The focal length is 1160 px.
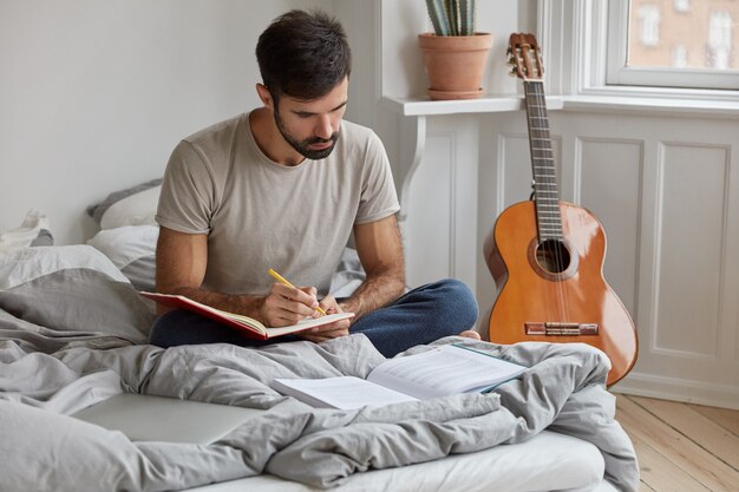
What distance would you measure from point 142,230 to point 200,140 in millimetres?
584

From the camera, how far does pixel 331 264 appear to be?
2.68 m

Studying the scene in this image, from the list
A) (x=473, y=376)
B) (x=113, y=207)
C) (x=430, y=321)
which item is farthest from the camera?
(x=113, y=207)

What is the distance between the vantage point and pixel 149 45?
11.0ft

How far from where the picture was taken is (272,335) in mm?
2172

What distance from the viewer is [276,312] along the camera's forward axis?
7.44ft

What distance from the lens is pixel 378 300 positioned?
103 inches

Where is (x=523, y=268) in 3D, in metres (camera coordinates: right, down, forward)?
(0.39, 0.06, 2.95)

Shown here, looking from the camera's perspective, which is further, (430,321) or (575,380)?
(430,321)

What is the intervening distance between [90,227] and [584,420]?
1758mm

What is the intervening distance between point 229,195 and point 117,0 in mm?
1004

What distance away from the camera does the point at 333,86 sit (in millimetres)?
2408

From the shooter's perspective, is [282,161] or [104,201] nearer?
[282,161]

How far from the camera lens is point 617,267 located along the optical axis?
11.0 feet

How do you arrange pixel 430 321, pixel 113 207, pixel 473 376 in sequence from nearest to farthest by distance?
1. pixel 473 376
2. pixel 430 321
3. pixel 113 207

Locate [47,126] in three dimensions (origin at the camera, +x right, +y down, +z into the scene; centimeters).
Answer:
(-88, -33, 316)

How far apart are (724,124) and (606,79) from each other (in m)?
0.43

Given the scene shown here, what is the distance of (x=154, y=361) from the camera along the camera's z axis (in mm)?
2223

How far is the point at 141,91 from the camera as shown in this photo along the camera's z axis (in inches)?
133

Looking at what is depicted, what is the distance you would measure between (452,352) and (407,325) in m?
0.22

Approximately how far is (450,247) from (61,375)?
1.56 metres

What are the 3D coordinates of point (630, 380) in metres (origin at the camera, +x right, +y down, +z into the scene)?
(0.76, 0.39, 3.39)

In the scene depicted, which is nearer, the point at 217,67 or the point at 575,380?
the point at 575,380
